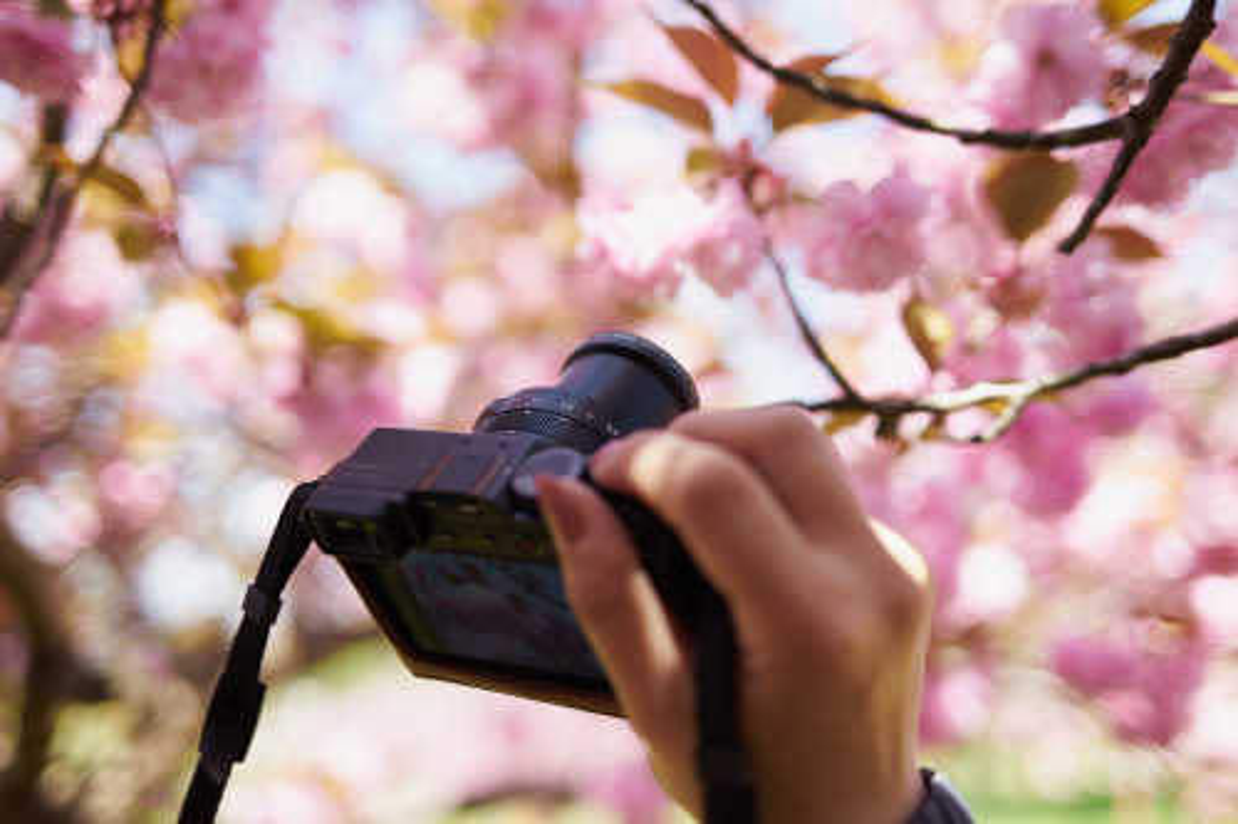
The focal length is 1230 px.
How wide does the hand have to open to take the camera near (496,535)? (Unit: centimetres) To fit around the camera near (496,535), the fingers should spread 8.9 cm.
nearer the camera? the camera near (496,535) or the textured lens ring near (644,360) Out of the camera near (496,535) and the textured lens ring near (644,360), closest to the camera is the camera.
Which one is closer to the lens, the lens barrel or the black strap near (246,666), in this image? Of the lens barrel and the black strap near (246,666), the lower depth value goes to the black strap.
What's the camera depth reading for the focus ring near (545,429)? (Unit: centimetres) The depth of the focus ring near (545,429) is 29.3 cm.
